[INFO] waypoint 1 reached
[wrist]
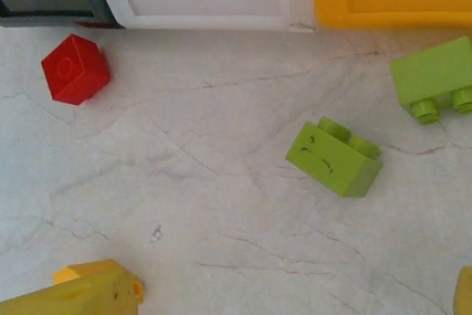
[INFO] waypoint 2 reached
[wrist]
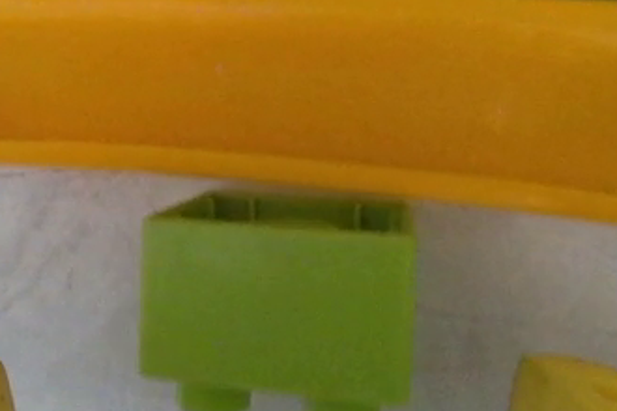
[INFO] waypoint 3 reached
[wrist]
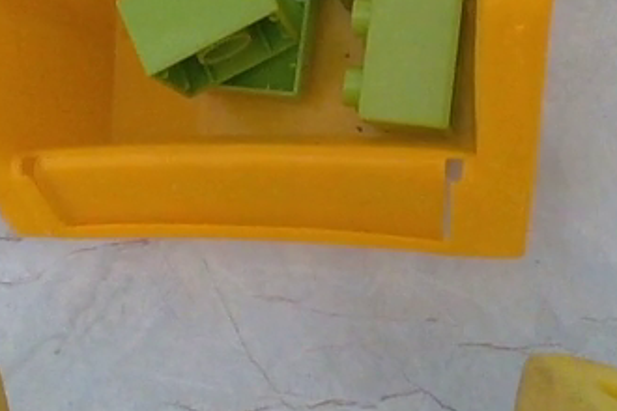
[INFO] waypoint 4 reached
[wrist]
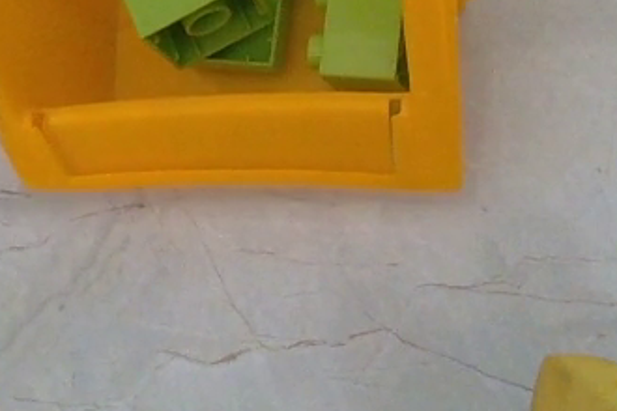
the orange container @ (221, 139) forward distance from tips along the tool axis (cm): 9.3
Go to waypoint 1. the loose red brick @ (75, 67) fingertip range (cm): 23.1
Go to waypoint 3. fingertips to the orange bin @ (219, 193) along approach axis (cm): 6.7
